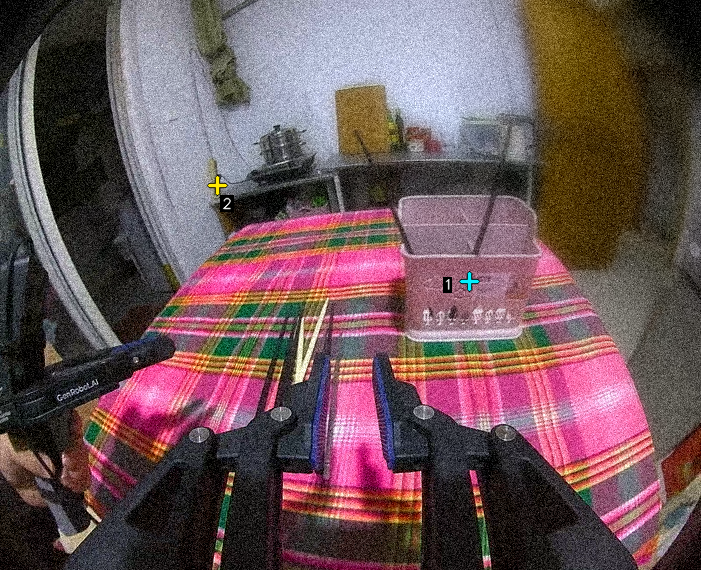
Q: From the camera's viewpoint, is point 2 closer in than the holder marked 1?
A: nope
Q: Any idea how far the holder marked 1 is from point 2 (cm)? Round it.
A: approx 153 cm
